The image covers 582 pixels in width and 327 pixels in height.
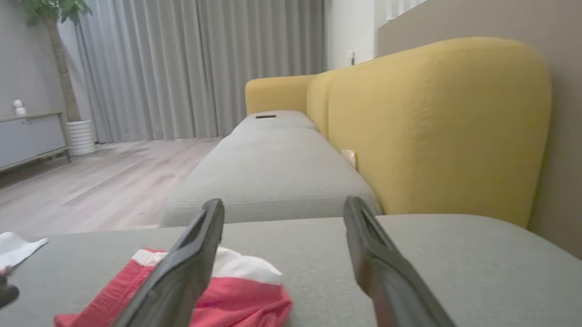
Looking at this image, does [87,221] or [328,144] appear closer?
[328,144]

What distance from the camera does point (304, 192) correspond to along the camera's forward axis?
74.1 centimetres

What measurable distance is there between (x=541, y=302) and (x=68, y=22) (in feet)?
15.37

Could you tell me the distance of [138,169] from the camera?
2.50 meters

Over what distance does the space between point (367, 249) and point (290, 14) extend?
13.404ft

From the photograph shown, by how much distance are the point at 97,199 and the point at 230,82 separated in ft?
8.11

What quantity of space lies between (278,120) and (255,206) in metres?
1.47

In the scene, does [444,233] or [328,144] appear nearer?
[444,233]

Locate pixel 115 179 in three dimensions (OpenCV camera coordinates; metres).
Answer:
(-1.341, 0.123, 2.201)

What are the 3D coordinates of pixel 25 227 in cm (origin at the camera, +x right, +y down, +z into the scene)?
(-138.9, 33.0, 144.3)

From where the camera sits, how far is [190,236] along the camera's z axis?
89mm

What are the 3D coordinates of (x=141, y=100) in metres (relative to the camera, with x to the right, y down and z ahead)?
(-1.961, -0.832, 3.876)

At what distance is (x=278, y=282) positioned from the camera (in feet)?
0.84

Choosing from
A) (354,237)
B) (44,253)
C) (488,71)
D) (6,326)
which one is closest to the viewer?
(354,237)

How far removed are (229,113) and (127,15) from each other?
1.69 meters

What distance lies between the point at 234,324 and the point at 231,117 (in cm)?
390.7

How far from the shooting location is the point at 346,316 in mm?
284

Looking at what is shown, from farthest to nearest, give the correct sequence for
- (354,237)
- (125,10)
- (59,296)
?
(125,10), (59,296), (354,237)

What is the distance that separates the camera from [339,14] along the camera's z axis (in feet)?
9.46

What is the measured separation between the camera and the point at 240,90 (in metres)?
3.91

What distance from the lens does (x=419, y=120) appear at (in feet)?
2.11

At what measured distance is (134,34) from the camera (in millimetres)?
3687

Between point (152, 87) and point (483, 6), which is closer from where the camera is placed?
point (483, 6)
